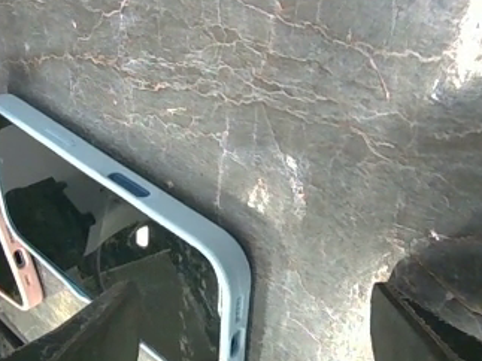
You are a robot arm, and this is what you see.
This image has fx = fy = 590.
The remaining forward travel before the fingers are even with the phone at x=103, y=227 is 6 cm.
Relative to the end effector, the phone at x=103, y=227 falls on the left.
